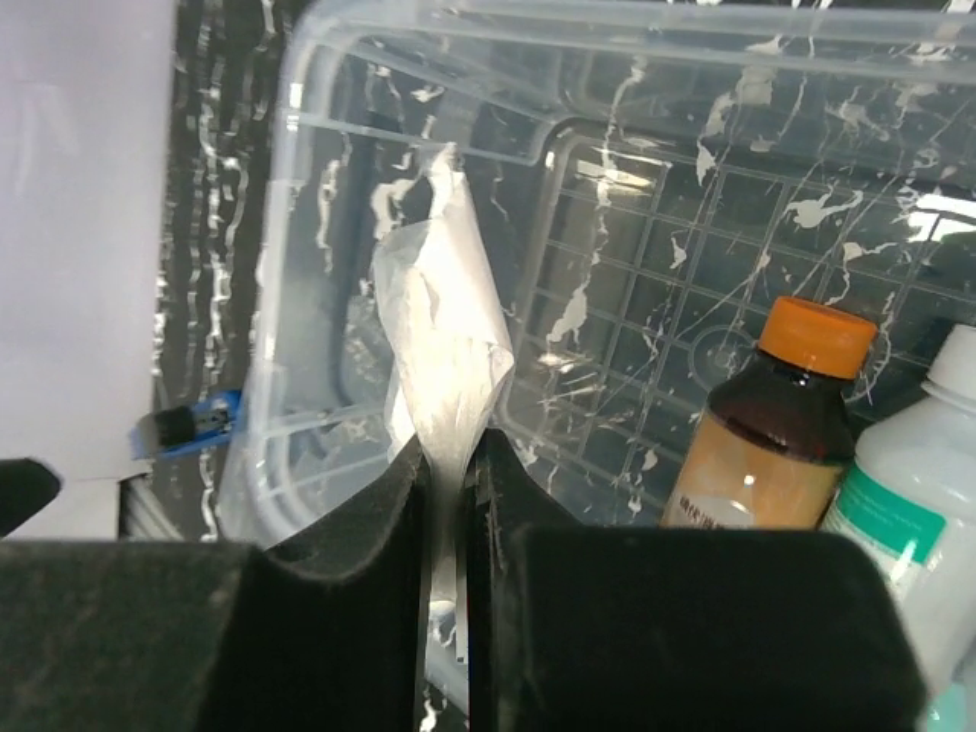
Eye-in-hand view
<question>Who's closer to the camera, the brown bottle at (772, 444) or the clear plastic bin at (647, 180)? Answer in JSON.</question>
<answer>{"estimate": "brown bottle"}</answer>
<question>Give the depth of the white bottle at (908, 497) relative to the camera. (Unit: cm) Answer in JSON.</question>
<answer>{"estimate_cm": 15.4}</answer>
